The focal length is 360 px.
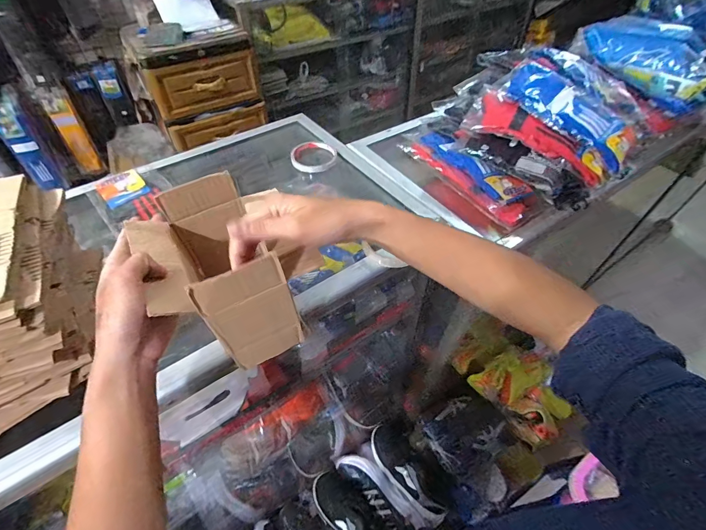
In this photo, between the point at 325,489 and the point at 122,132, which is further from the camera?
the point at 122,132

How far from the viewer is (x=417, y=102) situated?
2.26 metres

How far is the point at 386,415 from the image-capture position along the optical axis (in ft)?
3.46

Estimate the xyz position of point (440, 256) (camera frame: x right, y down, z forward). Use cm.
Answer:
(7.7, -0.8, 31.9)

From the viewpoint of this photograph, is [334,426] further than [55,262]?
Yes

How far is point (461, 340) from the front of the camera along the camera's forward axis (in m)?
1.15

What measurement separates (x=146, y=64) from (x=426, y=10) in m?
1.49

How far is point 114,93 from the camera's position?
155.6 cm

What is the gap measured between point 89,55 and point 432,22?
1.70 m

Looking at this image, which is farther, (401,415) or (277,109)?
(277,109)

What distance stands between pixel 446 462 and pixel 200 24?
1.80 metres

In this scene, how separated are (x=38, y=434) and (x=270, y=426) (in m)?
0.74

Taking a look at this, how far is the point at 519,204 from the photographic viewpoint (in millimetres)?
585

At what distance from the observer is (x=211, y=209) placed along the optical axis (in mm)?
384

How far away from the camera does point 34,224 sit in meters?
0.38

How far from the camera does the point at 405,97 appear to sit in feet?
7.30

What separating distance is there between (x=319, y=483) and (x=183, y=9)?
1764 mm

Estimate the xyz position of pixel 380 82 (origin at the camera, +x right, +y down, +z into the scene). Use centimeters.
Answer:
(16.3, -106.5, 209.7)

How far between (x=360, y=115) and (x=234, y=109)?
872 mm

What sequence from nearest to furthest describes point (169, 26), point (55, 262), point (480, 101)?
point (55, 262) → point (480, 101) → point (169, 26)

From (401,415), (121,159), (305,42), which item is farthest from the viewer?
(305,42)

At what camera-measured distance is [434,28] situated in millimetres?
2058

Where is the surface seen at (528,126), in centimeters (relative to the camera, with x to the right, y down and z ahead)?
(27.3, -21.7, 56.4)
